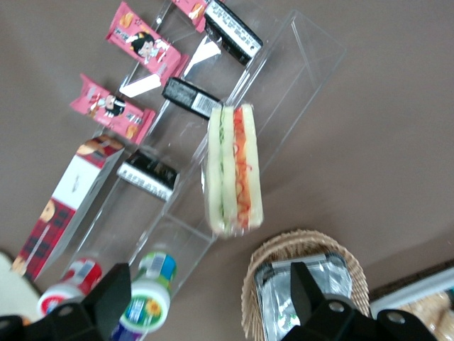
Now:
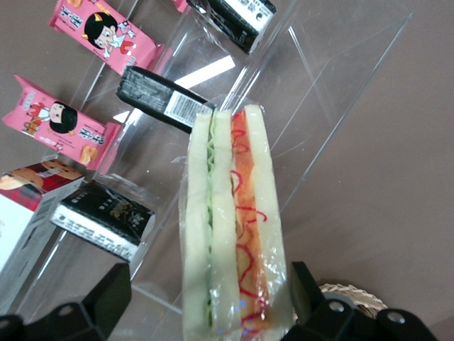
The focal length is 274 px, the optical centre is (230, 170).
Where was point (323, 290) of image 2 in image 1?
[295, 233]
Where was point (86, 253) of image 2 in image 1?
[123, 205]
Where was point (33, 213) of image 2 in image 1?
[100, 170]
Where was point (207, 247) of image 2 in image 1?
[220, 182]
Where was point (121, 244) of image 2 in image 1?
[162, 189]
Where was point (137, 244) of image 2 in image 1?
[172, 190]
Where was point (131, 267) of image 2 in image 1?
[166, 205]
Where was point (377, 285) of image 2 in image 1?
[335, 232]
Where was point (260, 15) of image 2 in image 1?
[253, 47]
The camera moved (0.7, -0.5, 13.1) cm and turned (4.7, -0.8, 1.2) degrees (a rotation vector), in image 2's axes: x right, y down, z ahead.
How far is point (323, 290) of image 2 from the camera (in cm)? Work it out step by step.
Match in image 1: (295, 233)
Lens distortion: small
Without the rotation = (295, 233) rotated by (-4.7, 0.8, -1.2) degrees = (302, 256)
Shift in y = 256 - 290 = -34 px
Pixels from centre = 256 - 170 = 86 px
Depth = (focal length * move down - pixels from centre * move ahead) / shift = (274 * (-0.5) - 86 * 13.1) / (-34) = (-137 - 1126.6) / (-34) = -1263.6 / (-34) = 37.2 cm
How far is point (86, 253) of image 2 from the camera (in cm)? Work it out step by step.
Match in image 1: (123, 205)
Lens distortion: small
Without the rotation = (123, 205) rotated by (-4.7, 0.8, -1.2) degrees = (127, 230)
Shift in x = 127 - 86 = 41 px
Pixels from centre = 127 - 230 = -103 px
Depth = (focal length * move right - pixels from centre * move ahead) / shift = (274 * 0.7 - (-103) * 13.1) / 41 = (191.8 - (-1349.3)) / 41 = 1541.1 / 41 = 37.6 cm
